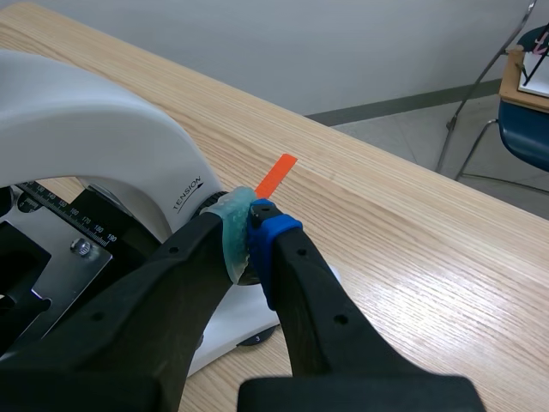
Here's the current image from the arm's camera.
Taking depth into account, the surface at (7, 221) and the surface at (530, 396) are 410 mm apart.
Taking depth into account, the surface at (161, 131) and the surface at (371, 245) are 266 mm apart.
Taking depth into account, the surface at (93, 21) and the surface at (328, 42) are 706 mm apart.
Given the surface at (7, 221) and the surface at (93, 21), the farther one from the lens is the surface at (93, 21).
